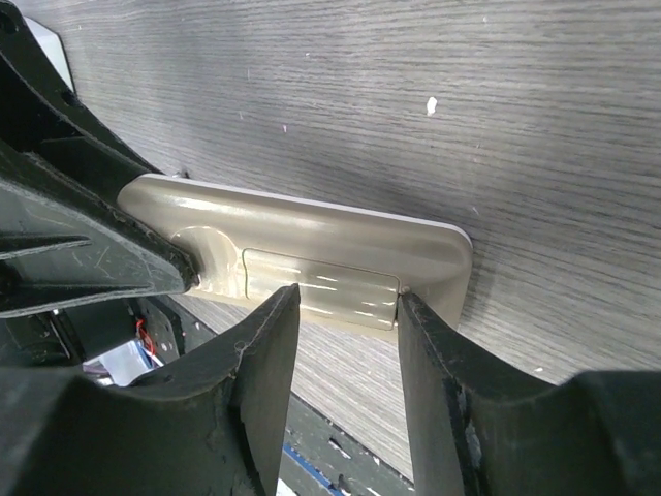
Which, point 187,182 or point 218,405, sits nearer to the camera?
point 218,405

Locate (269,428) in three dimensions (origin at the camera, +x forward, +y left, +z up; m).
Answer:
(0.099, 0.013, -0.040)

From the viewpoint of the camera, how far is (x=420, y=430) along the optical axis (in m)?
0.092

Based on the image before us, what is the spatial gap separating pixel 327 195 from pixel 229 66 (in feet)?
0.272

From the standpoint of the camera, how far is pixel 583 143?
115 mm

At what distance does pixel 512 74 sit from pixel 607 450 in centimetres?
11.5

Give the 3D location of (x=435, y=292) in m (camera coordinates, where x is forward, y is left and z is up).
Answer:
(0.147, -0.035, -0.015)

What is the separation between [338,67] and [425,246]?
0.255ft

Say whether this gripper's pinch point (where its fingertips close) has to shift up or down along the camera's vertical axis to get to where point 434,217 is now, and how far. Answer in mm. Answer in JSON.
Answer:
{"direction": "up", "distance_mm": 28}

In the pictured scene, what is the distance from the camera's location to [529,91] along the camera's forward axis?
120 mm

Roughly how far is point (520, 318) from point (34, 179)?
167mm

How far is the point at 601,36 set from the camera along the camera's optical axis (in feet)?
0.340

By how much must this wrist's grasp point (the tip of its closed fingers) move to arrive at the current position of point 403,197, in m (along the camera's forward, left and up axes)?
(0.018, -0.022, 0.036)

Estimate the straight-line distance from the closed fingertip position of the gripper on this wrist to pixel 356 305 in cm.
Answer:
0.7

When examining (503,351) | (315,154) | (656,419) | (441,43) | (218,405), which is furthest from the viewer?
(315,154)

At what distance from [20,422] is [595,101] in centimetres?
12.8

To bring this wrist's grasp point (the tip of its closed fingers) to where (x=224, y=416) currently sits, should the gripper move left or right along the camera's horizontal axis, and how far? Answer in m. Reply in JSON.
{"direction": "left", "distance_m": 0.021}

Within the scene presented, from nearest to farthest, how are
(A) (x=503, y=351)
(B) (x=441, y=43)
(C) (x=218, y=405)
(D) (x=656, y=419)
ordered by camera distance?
(D) (x=656, y=419) < (C) (x=218, y=405) < (B) (x=441, y=43) < (A) (x=503, y=351)

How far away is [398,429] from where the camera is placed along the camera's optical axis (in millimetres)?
223

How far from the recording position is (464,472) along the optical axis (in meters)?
0.062

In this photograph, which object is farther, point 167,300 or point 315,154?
point 167,300

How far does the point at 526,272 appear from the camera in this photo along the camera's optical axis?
14.0 centimetres

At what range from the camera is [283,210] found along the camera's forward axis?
0.153 m

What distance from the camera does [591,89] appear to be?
0.358ft

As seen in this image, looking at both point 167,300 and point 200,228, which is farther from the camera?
point 167,300

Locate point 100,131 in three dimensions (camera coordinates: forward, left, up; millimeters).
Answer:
(181, 90, 46)
